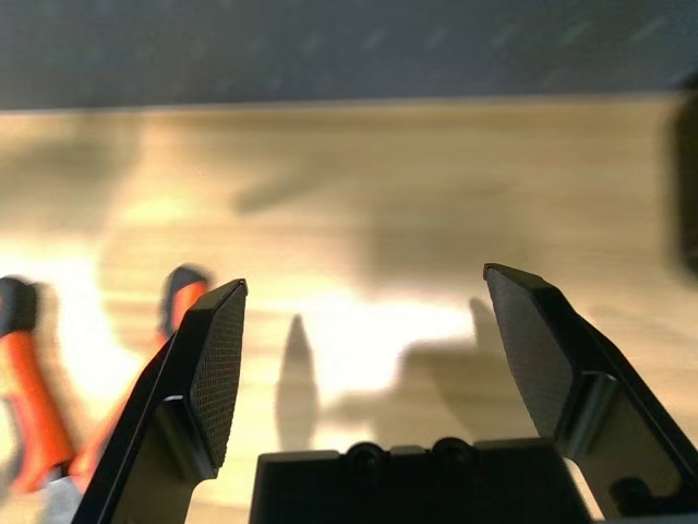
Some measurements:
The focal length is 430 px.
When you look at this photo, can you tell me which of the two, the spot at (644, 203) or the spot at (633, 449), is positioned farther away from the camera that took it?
The spot at (644, 203).
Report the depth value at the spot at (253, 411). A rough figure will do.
199 millimetres.
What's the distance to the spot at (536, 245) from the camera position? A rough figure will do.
208 millimetres.
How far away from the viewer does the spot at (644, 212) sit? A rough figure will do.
202 millimetres.
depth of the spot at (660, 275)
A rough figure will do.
195 millimetres.
